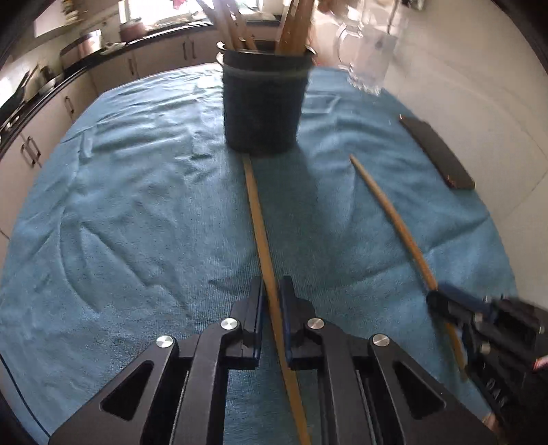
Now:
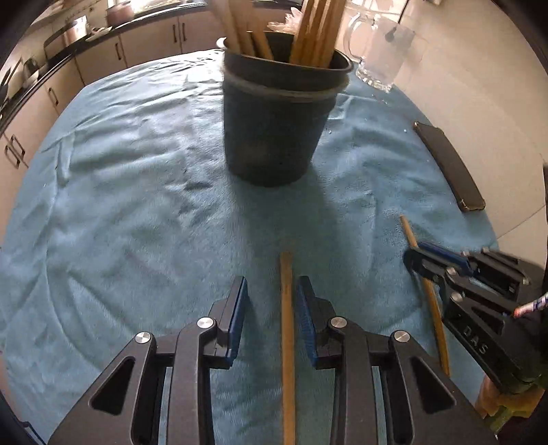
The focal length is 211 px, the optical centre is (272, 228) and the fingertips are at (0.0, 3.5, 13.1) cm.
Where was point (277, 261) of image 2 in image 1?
[265, 208]
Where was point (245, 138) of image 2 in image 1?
[238, 115]
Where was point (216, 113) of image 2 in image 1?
[219, 110]
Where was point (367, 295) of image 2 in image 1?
[347, 242]
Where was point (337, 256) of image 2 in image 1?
[317, 208]
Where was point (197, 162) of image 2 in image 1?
[202, 141]
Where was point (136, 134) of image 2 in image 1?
[152, 124]
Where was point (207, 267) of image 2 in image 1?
[203, 212]
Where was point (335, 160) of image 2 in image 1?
[319, 140]
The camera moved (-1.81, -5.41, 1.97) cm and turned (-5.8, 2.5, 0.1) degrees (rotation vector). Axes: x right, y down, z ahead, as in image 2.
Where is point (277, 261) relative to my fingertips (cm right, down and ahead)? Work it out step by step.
Match in image 1: (265, 208)
Lens distortion: small
Without the rotation = (265, 208) rotated by (5.8, -2.5, -0.1) degrees = (256, 186)
Parallax in y = 186 - 261 = -75 px
Pixels from centre = 186 - 228 = -42 px
Depth = (focal length * move down - pixels from centre * move ahead) / parallax = (211 * (-5.41) - (-42) * 1.97) / (-75) = (-1141.51 - (-82.74)) / (-75) = -1058.77 / (-75) = 14.1 cm
Right of the camera = (x - centre x) * depth / focal length = (277 - 272) * 14.1 / 211 = 0.3 cm
Down from the camera = (y - centre y) * depth / focal length = (261 - 228) * 14.1 / 211 = 2.2 cm
Offset = (right, down, depth) - fingertips = (0.3, 2.2, 14.1) - (0.0, 3.5, 13.1) = (0.3, -1.3, 1.0) cm
Is that point where the fingertips would close? maybe
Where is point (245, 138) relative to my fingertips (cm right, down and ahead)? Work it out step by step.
Match in image 1: (238, 115)
Lens distortion: too large to triangulate
Depth: about 12.6 cm
Right of the camera: about -1.8 cm
Down from the camera: about -5.8 cm
Offset = (right, down, depth) - fingertips = (-1.8, -5.8, 12.6) - (0.0, 3.5, 13.1) = (-1.8, -9.3, -0.5) cm
Is that point where the fingertips would close? no
